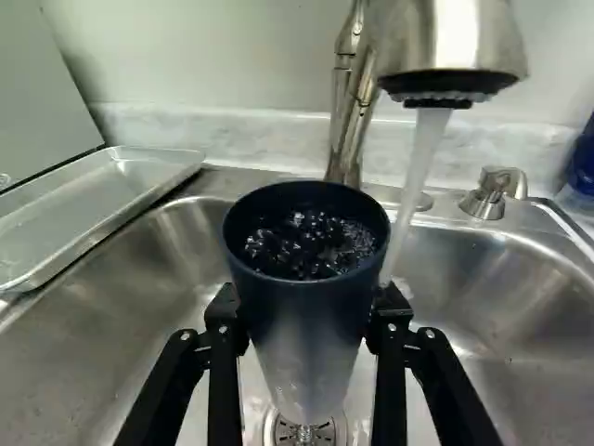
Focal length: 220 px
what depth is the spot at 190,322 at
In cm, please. 38.2
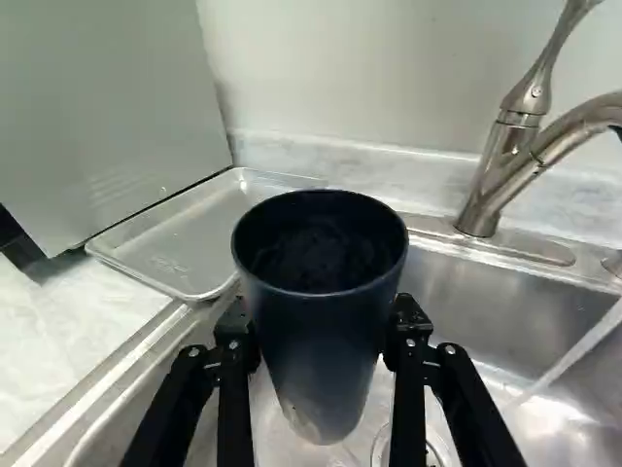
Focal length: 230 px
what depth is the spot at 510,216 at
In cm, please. 38.3
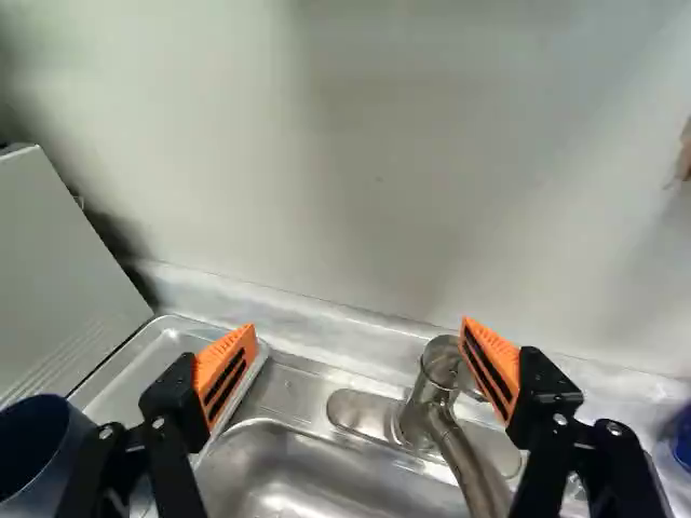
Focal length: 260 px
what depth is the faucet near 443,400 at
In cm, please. 25.7
